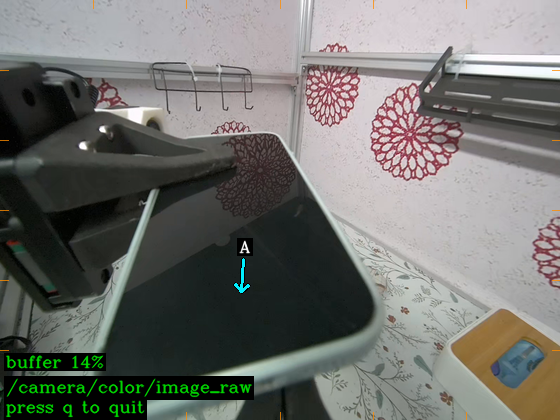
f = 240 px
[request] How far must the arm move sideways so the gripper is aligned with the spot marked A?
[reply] Something like 11mm left.
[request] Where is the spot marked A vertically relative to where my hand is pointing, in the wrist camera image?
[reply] Should be 37mm up.
